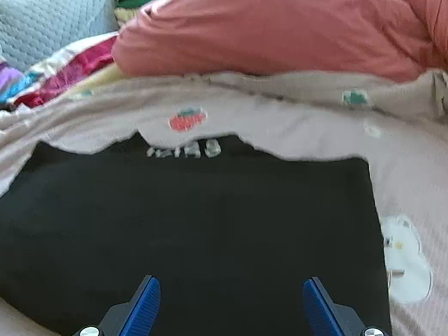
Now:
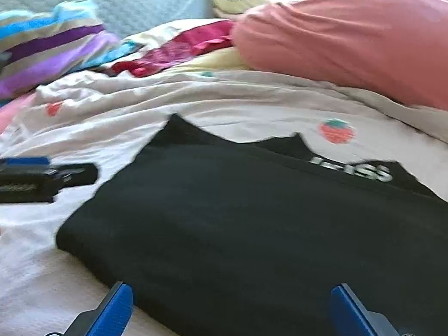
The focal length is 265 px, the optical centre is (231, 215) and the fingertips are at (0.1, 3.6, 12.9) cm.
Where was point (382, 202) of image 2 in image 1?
[216, 177]
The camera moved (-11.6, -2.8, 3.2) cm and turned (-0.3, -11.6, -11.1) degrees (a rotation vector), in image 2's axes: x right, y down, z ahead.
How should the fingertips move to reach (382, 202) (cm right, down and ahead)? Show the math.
In image 1: (216, 177)
Lens distortion: too large to triangulate
Depth: about 23.0 cm
Right of the camera: about 14.9 cm
Down from the camera: about -1.2 cm
From the fingertips = (right, down, depth) - fingertips = (14.9, -1.2, 23.0) - (0.1, 3.6, 12.9) = (14.8, -4.8, 10.1) cm
If I closed now, would that point be between the fingertips? no
